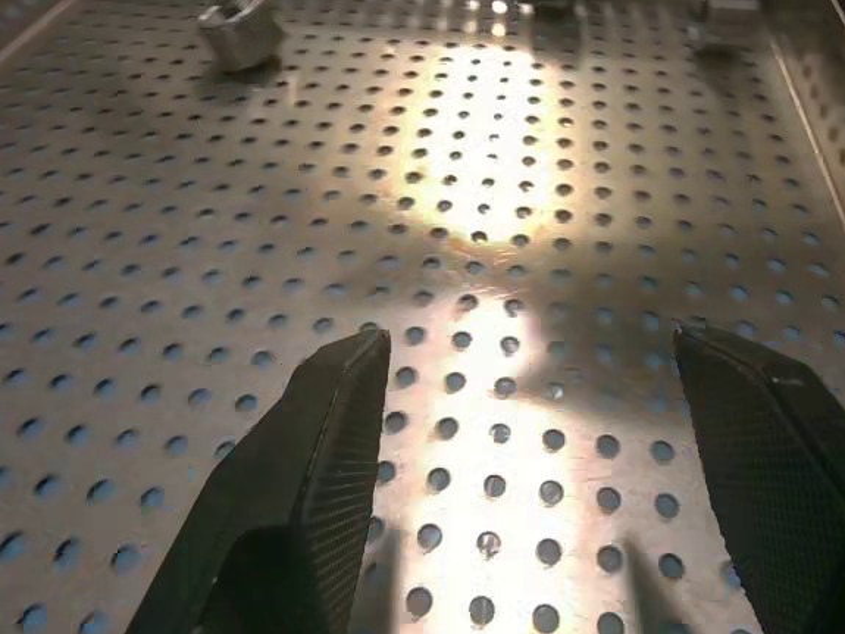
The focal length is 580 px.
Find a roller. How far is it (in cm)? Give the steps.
Location: (240, 31)
Opposite edges: (208, 45), (275, 22)
Size in pixels = √((275 − 208)² + (45 − 22)²) = 71 px
Real size ≈ 3.4 cm
Depth = focal length × real size / size in pixels = 580 × 3.4 / 71 = 27.8 cm
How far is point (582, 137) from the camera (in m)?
0.248
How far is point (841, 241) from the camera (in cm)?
20.9
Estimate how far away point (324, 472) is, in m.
0.067
